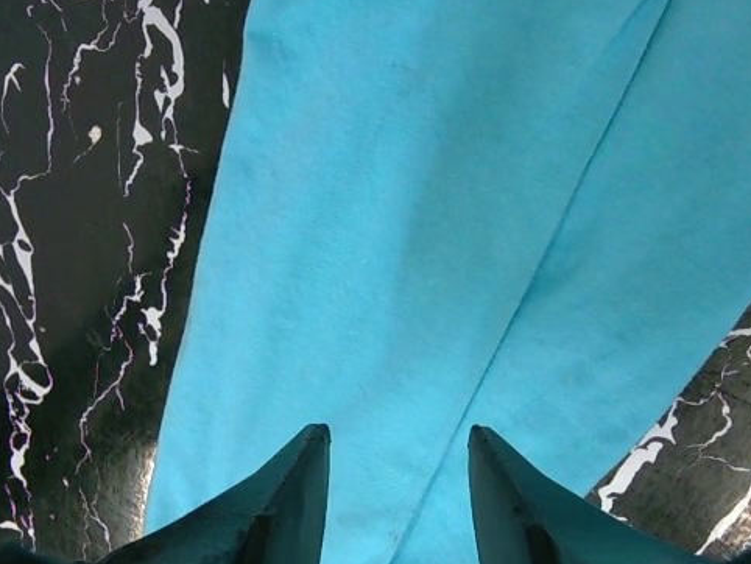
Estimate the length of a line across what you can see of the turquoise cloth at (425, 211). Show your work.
Actual span ≈ 16.9 cm
Endpoints: (243, 60), (663, 407)
Apparent span = √((663 - 243)² + (407 - 60)²) = 545 px
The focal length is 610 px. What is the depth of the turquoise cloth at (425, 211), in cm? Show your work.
Distance from the camera = focal length · actual span / apparent span = 610 · 16.9 / 545 = 18.9 cm
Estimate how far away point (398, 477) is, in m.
0.227
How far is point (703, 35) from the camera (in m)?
0.150
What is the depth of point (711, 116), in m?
0.156
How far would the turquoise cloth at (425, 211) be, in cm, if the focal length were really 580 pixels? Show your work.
Distance from the camera = focal length · actual span / apparent span = 580 · 16.9 / 545 = 18.0 cm
